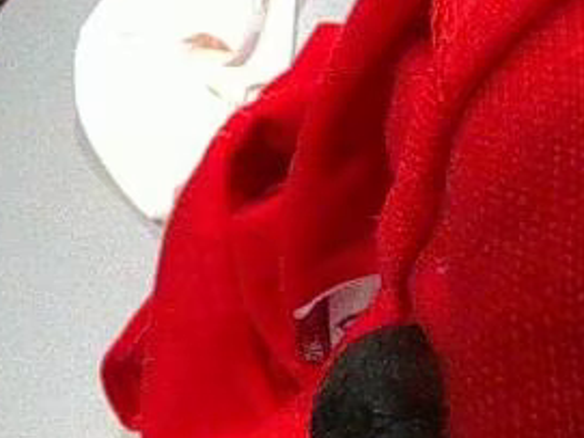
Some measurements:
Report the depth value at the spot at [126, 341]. about 31.1 centimeters
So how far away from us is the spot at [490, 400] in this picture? about 5.4 centimeters
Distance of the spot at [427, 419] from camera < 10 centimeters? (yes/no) yes
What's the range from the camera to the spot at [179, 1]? about 48.0 centimeters
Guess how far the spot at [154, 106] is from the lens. about 45.5 centimeters
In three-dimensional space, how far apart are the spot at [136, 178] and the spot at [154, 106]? about 4.1 centimeters
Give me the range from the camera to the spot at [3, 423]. about 40.3 centimeters
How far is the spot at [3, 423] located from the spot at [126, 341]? about 12.7 centimeters
